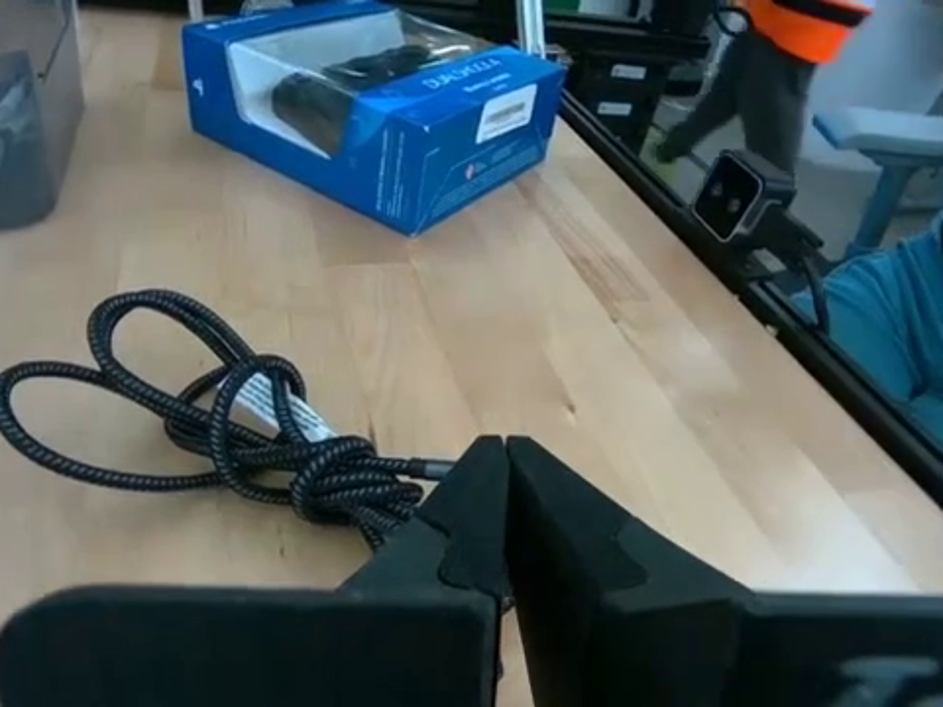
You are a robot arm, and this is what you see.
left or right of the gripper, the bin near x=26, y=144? Left
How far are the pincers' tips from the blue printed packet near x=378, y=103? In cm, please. Approximately 27.9 centimeters
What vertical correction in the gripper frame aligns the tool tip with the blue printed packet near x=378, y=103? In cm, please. Up by 6.8 centimeters
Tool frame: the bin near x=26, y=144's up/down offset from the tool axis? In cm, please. Up by 4.9 centimeters
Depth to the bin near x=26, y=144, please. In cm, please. Approximately 29.5 centimeters
